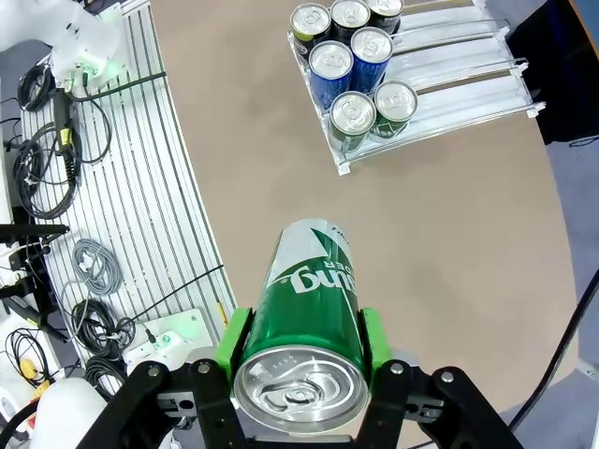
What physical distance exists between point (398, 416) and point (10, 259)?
3.186 ft

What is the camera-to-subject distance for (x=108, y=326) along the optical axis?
2.188 feet

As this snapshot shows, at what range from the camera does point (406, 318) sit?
0.51 meters

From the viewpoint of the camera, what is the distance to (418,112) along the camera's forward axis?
48.1cm

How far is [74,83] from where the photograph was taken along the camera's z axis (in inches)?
25.08

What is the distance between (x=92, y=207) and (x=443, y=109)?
760 millimetres

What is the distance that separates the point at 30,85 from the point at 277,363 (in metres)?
1.08

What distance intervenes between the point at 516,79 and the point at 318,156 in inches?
15.18

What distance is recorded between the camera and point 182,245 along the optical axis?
670 millimetres

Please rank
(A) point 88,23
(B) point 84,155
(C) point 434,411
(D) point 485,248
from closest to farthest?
(C) point 434,411, (D) point 485,248, (A) point 88,23, (B) point 84,155

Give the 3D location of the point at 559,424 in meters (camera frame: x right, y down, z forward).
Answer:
(1.626, 1.184, 1.372)

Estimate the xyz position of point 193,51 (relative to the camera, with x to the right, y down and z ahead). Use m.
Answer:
(-0.183, -0.319, 0.513)

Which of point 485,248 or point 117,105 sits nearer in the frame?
point 485,248

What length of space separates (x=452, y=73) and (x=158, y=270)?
2.247 ft

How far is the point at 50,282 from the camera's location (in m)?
0.71

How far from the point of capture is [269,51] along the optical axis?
1.646ft

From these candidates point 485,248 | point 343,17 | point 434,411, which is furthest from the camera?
point 485,248

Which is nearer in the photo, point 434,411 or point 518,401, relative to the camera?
point 434,411

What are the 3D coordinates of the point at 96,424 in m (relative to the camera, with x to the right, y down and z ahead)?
(-0.057, 0.054, 0.072)

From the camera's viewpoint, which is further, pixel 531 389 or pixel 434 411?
pixel 531 389

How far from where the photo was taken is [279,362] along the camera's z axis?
10.2cm

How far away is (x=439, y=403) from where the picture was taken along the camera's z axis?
91 millimetres

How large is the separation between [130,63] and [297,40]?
1.598ft
